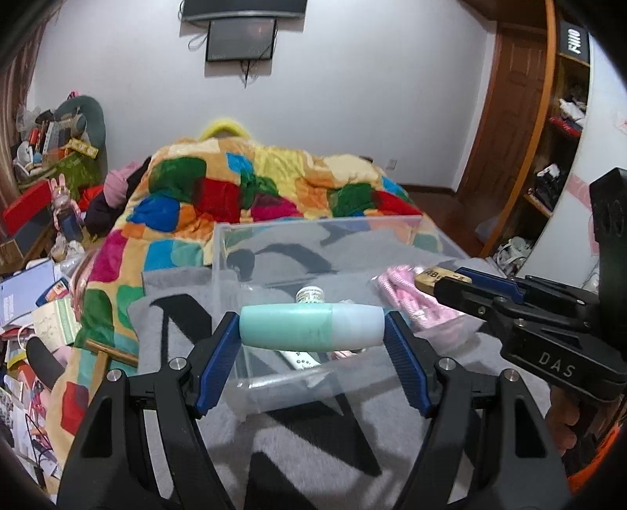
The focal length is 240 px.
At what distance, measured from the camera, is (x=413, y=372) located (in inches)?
2.90

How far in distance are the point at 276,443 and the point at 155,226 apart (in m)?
0.504

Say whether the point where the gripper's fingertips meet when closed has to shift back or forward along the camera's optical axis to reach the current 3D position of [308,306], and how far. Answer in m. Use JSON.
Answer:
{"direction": "back", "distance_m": 0.019}

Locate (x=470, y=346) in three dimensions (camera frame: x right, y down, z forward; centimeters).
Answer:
(17.8, 10.4, 21.7)

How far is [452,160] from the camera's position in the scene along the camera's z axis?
2.011 meters

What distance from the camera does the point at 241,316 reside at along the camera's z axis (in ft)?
0.356

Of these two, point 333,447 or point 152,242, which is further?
point 152,242

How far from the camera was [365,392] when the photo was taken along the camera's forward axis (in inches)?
7.00

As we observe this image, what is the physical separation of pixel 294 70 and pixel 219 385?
1.657 meters

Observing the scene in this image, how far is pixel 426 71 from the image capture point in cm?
134.2

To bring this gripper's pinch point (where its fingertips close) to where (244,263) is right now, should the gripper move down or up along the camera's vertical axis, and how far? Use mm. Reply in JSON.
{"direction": "up", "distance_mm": 26}

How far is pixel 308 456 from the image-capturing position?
13.0cm

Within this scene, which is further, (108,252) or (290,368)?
(108,252)

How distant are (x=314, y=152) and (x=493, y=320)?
1.736 m

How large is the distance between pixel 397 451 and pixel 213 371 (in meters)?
0.162

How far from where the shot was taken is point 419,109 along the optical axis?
1575 mm

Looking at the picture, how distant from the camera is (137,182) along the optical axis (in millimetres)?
588

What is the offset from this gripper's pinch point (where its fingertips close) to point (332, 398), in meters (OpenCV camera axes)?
(0.016, 0.084, 0.042)

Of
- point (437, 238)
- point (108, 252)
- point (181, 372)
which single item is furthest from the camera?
point (108, 252)

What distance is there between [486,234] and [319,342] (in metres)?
1.952

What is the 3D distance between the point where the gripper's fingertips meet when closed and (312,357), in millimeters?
89

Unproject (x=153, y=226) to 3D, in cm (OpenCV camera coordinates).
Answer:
(-36.3, -6.2, 45.7)

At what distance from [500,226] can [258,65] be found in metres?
1.774

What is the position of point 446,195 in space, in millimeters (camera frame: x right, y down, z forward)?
(1421, -628, 2256)

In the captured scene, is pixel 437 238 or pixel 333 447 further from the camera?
pixel 437 238

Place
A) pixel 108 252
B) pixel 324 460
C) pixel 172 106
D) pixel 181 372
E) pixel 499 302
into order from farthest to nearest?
pixel 172 106 > pixel 108 252 > pixel 324 460 > pixel 499 302 > pixel 181 372

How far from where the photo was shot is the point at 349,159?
2.735 feet
